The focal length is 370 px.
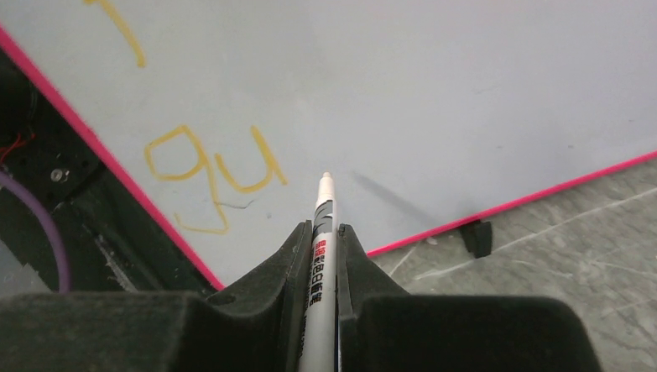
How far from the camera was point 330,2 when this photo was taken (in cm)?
16.5

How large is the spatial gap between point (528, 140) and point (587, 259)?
4.73 inches

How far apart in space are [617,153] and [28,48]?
346 millimetres

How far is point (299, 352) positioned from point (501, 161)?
19.9cm

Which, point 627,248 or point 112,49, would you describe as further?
point 627,248

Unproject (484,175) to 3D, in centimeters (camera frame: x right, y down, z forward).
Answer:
(10.5, -0.7, 24.2)

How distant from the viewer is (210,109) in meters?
0.186

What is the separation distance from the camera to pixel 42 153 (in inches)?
12.53

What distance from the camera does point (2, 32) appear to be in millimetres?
152

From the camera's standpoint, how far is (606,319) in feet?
0.879

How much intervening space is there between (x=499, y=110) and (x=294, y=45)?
0.126 m

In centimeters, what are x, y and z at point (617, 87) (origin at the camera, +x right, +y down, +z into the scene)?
(17.9, -6.1, 21.7)

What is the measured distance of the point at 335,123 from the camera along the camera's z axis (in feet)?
0.663

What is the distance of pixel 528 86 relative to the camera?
20.6 cm

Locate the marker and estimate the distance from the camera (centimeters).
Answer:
[323, 206], 15.4 centimeters

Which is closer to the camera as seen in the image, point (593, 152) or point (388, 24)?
point (388, 24)

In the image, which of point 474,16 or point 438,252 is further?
point 438,252

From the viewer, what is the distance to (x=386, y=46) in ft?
0.593
